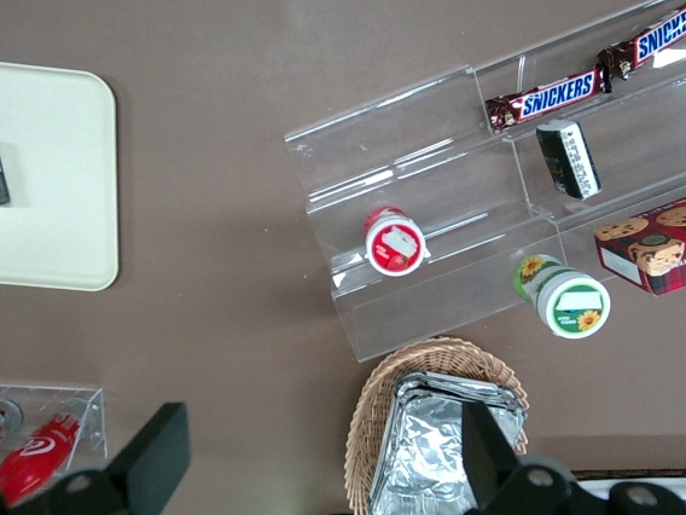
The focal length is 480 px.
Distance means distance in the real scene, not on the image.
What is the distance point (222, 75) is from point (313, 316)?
302mm

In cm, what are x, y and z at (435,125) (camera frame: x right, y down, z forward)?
(10.6, -15.2, 54.0)

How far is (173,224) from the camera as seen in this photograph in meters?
0.581

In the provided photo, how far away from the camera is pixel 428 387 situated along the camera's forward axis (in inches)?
22.05

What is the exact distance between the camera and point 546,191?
56.1 cm

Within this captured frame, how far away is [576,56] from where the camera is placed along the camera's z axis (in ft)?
1.708

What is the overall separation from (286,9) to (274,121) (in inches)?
4.65

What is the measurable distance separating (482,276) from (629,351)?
28.8 centimetres

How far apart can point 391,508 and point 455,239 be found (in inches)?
12.89

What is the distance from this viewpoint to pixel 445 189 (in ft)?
1.846

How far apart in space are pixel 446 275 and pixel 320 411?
27.9cm

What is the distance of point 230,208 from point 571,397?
50.6 cm

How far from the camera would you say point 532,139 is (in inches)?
21.28

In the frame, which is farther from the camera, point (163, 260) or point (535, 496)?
point (163, 260)

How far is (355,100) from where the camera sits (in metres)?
0.535

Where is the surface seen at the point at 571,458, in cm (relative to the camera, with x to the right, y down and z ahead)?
(32.2, 28.3, 67.6)

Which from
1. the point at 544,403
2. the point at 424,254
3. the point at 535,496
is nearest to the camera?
the point at 535,496

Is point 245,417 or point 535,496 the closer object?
point 535,496

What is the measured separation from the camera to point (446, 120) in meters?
0.539

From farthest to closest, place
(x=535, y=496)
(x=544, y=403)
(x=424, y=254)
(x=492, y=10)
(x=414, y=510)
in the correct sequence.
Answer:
(x=544, y=403) → (x=414, y=510) → (x=492, y=10) → (x=424, y=254) → (x=535, y=496)

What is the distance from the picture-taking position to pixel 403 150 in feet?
1.797

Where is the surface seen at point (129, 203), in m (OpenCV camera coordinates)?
(-0.251, -0.064, 0.575)

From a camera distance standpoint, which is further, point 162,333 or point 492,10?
point 162,333
